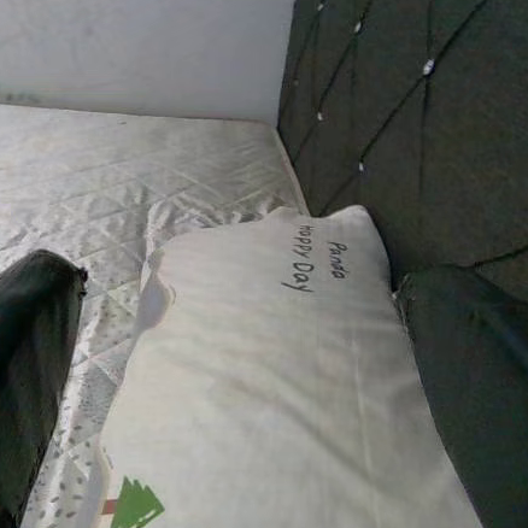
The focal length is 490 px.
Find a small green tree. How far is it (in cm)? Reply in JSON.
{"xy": [138, 505], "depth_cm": 34.0}
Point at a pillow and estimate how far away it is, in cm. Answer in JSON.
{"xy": [269, 424], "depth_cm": 35.8}
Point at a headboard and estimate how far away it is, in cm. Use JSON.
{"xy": [435, 93], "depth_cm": 51.6}
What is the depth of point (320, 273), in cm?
51.0
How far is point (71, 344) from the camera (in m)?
0.096
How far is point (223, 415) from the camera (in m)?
0.370
